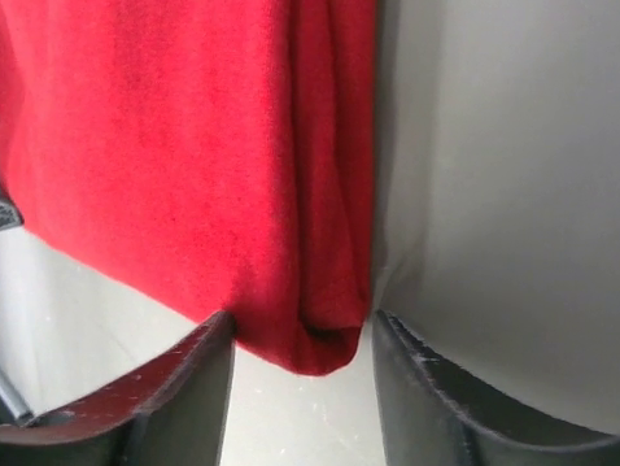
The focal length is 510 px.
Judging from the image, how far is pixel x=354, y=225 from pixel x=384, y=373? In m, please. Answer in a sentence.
In the real scene, pixel x=354, y=225 and pixel x=384, y=373 are separated by 0.040 metres, point to point.
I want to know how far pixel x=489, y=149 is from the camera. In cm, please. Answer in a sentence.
Looking through the camera, pixel x=489, y=149 is about 11.7 centimetres away.
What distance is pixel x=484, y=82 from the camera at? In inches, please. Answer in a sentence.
The distance between the lens and pixel x=484, y=82 is 4.5 inches.
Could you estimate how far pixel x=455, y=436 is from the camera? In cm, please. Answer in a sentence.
Looking through the camera, pixel x=455, y=436 is about 6.7 centimetres away.
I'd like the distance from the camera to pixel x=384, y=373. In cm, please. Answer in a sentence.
In camera coordinates, pixel x=384, y=373 has a depth of 11.9 centimetres.
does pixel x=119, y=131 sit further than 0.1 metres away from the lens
yes
